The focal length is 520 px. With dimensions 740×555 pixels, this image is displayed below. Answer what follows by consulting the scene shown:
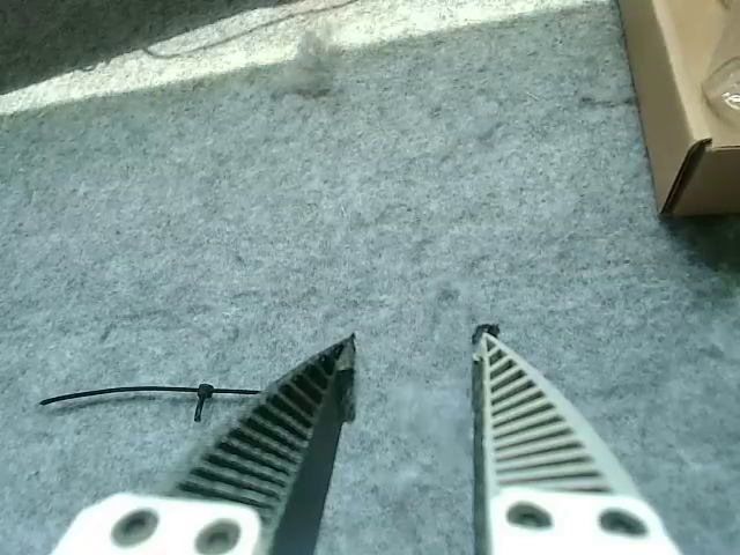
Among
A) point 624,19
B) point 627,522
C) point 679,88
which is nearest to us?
point 627,522

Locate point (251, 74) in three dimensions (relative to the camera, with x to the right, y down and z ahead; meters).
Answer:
(-0.063, -0.109, 0.282)

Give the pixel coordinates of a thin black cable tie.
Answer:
(205, 392)

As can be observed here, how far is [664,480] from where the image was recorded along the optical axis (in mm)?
157

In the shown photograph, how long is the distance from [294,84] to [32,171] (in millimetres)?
156

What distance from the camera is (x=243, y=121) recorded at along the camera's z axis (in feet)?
0.877

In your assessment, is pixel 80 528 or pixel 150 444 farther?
pixel 150 444

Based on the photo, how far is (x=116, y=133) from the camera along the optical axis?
28.8cm

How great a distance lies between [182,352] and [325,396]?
0.125 m

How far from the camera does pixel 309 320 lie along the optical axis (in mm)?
209

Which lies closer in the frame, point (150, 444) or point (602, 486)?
point (602, 486)

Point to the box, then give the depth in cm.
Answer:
[681,117], 16.3 cm

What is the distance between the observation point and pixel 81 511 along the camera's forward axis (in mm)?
197

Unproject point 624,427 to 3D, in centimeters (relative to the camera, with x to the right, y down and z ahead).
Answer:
(8.1, 4.7, 16.5)

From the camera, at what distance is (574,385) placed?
0.174 m

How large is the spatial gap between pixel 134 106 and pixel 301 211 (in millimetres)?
135

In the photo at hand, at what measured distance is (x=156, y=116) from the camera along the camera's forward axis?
0.286 metres

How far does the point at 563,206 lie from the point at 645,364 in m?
0.066

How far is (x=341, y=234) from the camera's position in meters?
0.223
